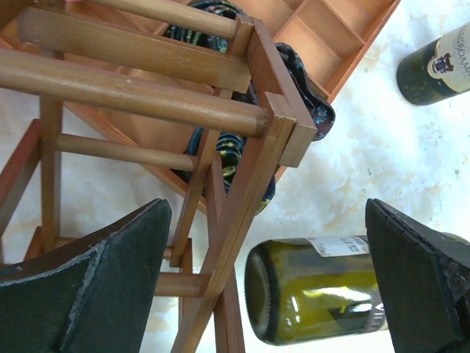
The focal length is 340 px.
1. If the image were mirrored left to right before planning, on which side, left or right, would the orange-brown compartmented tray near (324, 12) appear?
Left
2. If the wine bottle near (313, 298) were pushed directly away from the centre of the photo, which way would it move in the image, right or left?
Right
